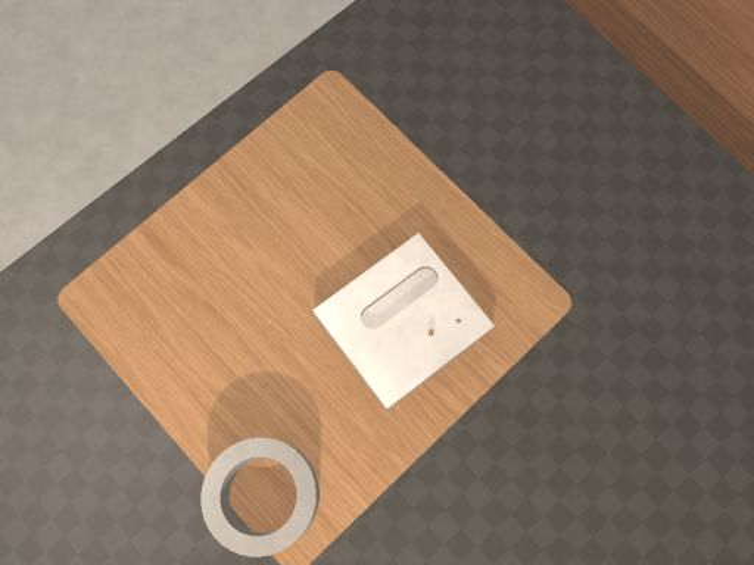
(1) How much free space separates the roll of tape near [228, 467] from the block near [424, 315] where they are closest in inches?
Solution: 3.9 inches
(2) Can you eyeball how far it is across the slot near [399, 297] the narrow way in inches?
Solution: 1.0 inches
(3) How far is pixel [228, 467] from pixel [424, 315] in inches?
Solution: 10.1 inches
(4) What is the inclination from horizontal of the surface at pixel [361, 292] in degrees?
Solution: 0°
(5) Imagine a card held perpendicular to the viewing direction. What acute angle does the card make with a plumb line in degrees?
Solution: 75°
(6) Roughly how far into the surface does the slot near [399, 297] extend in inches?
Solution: 0.4 inches
